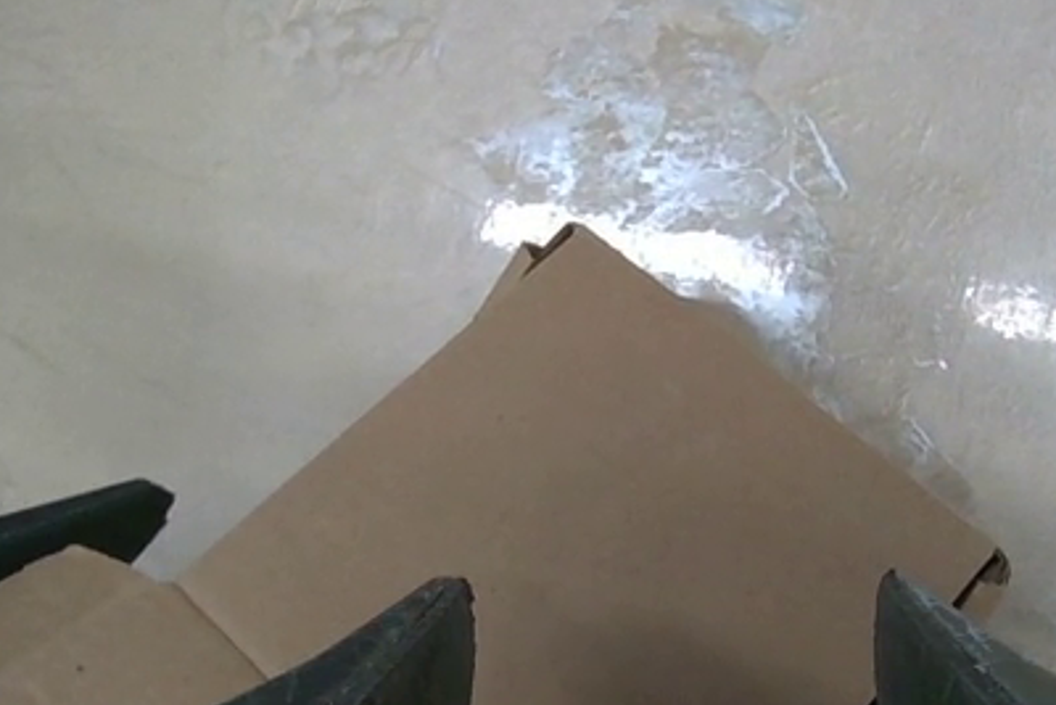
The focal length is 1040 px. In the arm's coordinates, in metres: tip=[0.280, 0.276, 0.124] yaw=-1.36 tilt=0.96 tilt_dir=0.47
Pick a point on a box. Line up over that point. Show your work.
Box: pixel (671, 537)
Where the gripper would land: (724, 587)
Error right in the image ≈ -0.010 m
Error up in the image ≈ 0.008 m
Image right, in the arm's axes = (cos(yaw), sin(yaw)) = (cos(-1.36), sin(-1.36)) = (0.209, -0.978)
Image up, in the arm's axes = (-sin(yaw), cos(yaw)) = (0.978, 0.209)
Move = error right * image right + error up * image up = -0.010 * (0.209, -0.978) + 0.008 * (0.978, 0.209) = (0.006, 0.011) m
Goal = tip + move = (0.280, 0.276) + (0.006, 0.011) = (0.286, 0.287) m
Distance to move = sqrt(0.006^2 + 0.011^2) = 0.013 m
Lined up before moving (within 0.02 m)? 0.013 < 0.02, so yes
